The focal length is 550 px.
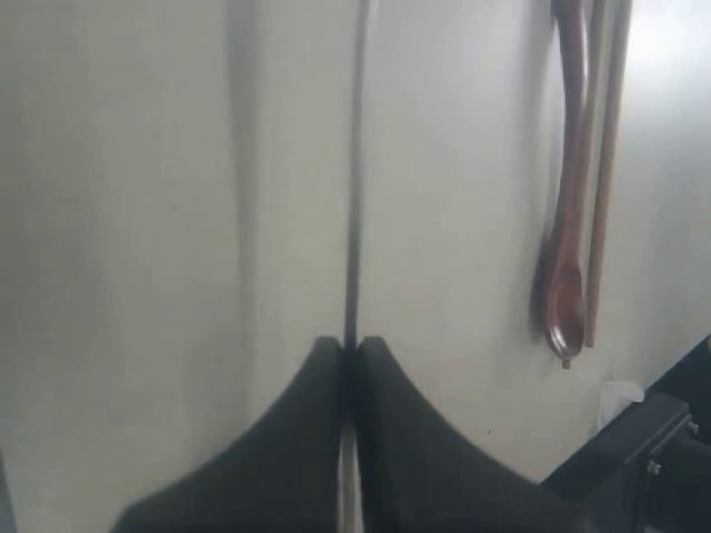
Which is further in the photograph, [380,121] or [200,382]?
[380,121]

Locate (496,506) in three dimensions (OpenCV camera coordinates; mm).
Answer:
(15, 27, 56)

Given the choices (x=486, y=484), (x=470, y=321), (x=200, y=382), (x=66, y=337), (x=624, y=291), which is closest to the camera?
(x=486, y=484)

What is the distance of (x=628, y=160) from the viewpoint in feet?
1.080

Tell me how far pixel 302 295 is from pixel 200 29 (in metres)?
0.082

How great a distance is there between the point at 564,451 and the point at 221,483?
0.323 meters

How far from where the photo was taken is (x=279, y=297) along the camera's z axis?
16.7 cm

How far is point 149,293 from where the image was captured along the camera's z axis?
138 mm

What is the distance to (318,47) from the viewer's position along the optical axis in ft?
0.531

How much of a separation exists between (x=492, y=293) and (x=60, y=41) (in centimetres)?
19.7

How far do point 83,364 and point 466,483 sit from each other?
0.102m

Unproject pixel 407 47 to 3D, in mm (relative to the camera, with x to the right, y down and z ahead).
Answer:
(18, -67, 188)

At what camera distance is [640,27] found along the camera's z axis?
1.010ft

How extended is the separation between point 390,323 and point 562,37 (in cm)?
15.4

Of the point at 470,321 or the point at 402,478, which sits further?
the point at 470,321

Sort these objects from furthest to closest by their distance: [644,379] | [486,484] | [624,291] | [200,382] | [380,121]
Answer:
[644,379]
[624,291]
[380,121]
[200,382]
[486,484]

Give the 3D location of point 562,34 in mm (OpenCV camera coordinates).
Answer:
(94, -94, 250)

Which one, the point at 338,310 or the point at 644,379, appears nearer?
the point at 338,310

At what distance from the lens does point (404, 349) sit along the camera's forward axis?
215 mm

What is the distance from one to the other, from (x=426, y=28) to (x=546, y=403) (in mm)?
218

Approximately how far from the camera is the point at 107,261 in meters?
0.130

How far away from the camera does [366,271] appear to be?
7.59 inches

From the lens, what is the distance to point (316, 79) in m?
0.164
